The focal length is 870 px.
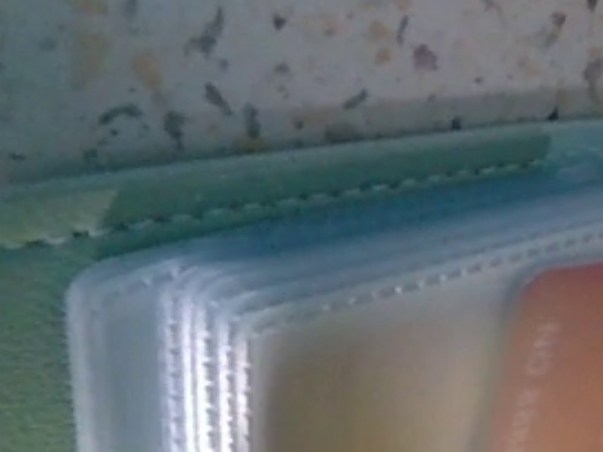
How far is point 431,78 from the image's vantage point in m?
0.08

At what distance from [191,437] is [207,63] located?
0.03 m

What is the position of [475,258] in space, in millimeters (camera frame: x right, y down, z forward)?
(15, 3, 73)

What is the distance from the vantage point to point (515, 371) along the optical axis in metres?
0.08

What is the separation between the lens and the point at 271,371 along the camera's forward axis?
66mm

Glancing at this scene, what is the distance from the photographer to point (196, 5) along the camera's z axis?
6.7 cm

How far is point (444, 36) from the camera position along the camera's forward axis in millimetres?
77

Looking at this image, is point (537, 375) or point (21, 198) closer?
point (21, 198)

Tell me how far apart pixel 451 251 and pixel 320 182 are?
0.040ft

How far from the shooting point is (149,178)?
66 millimetres

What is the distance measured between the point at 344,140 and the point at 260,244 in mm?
14

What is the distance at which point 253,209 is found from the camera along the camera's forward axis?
0.07 meters

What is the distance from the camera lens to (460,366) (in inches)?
3.00

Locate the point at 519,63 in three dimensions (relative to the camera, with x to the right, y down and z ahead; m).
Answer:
(0.021, -0.015, 0.082)

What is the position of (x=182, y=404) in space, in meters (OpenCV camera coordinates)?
(-0.009, 0.014, 0.067)

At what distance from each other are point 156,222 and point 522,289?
33 mm

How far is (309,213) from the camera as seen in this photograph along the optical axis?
0.07 meters
